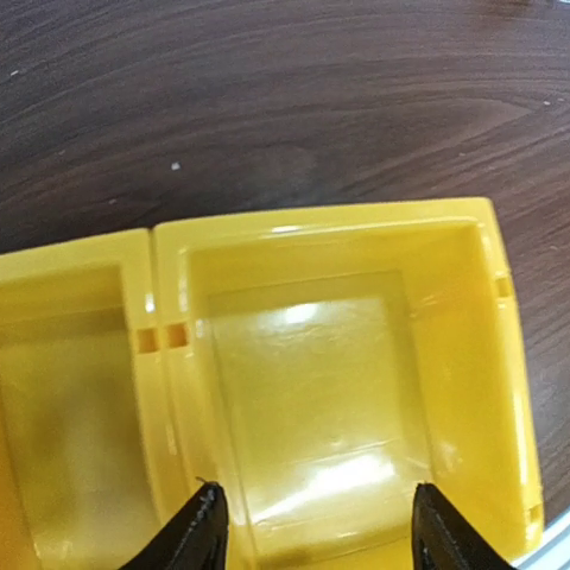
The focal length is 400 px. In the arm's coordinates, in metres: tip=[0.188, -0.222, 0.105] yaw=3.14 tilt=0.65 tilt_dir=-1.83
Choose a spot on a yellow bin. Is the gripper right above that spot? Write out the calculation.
Yellow bin: at (320, 361)
Spot straight below the gripper: (282, 445)
Error right in the image ≈ 0.019 m
Error up in the image ≈ 0.041 m
Image right, in the arm's axes = (cos(yaw), sin(yaw)) = (cos(3.14), sin(3.14)) = (-1.000, 0.002)
Image up, in the arm's axes = (-sin(yaw), cos(yaw)) = (-0.002, -1.000)
Move = error right × image right + error up × image up = 0.019 × (-1.000, 0.002) + 0.041 × (-0.002, -1.000) = (-0.019, -0.041) m
Goal = tip + move = (0.188, -0.222) + (-0.019, -0.041) = (0.169, -0.263) m
Length of the move = √((-0.019)² + (-0.041)²) = 0.045 m
Lined up (within 0.02 m)? 0.045 ≥ 0.02, so no
